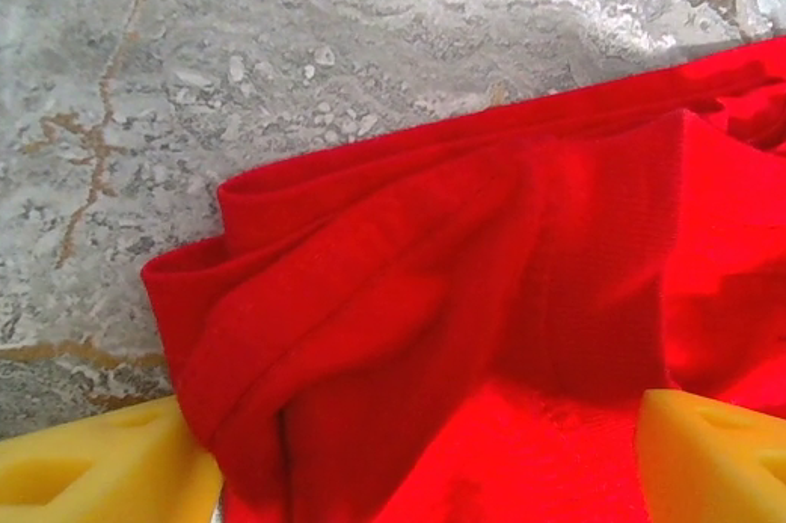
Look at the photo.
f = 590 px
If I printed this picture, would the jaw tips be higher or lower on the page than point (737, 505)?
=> higher
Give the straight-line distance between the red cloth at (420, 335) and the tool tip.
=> roughly 1.5 centimetres
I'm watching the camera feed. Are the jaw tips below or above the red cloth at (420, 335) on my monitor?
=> below
